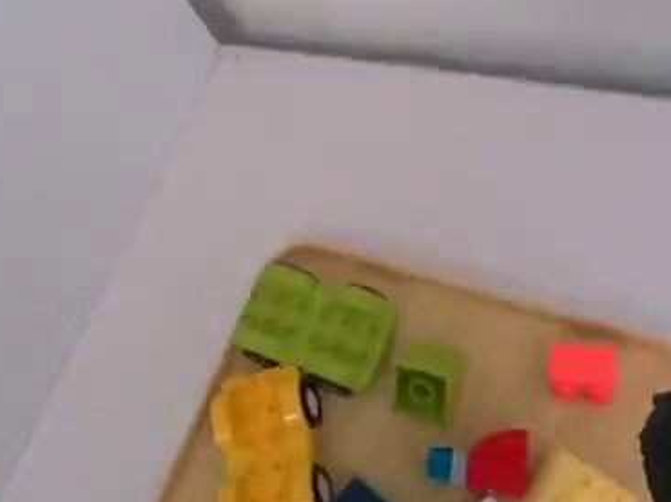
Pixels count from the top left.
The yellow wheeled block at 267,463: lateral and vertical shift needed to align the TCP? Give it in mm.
left by 24 mm; down by 247 mm

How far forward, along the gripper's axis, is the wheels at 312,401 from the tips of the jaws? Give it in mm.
246 mm

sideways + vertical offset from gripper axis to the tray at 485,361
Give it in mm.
right by 100 mm; down by 200 mm

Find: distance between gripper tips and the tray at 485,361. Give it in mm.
333 mm

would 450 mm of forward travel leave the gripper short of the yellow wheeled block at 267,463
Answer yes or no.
no

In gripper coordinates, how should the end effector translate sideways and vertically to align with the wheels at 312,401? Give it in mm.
right by 1 mm; down by 229 mm

